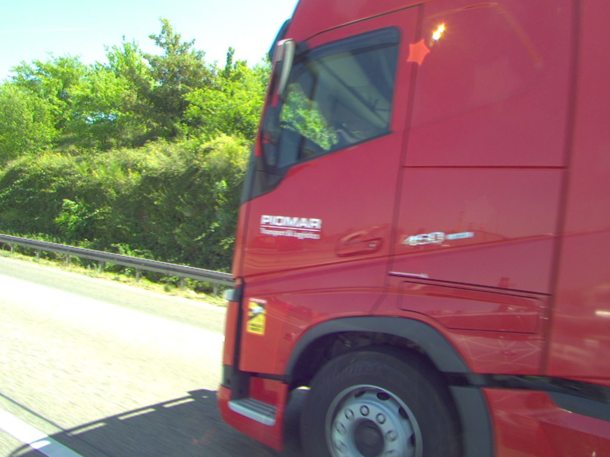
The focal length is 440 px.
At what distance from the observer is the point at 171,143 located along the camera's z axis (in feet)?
79.5

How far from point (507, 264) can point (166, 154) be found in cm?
1902

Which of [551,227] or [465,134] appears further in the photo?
[465,134]

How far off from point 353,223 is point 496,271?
87 centimetres

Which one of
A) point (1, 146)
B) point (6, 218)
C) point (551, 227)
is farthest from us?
point (1, 146)

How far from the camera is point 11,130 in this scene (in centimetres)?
2696

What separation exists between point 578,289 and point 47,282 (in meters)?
12.4

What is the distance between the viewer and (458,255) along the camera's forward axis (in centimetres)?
235

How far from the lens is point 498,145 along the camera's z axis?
2318 mm

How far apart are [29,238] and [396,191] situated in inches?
882

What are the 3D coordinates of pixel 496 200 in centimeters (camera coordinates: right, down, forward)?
(98, -13, 228)

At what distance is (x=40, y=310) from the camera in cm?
759

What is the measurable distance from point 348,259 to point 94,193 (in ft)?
66.9

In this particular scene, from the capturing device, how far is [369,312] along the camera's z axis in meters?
2.59

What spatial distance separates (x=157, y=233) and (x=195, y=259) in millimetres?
2645

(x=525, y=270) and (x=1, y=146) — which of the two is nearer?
(x=525, y=270)

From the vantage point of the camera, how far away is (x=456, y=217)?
7.81ft

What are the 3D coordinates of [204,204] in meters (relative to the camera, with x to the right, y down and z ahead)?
(-3.82, -0.87, 16.85)

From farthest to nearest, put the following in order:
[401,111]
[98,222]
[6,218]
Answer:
[6,218] → [98,222] → [401,111]

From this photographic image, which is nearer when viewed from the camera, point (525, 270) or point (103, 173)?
point (525, 270)

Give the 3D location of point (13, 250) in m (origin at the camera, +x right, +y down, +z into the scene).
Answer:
(-12.11, 0.89, 18.18)

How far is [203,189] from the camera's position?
1705cm

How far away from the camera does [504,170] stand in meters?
2.30
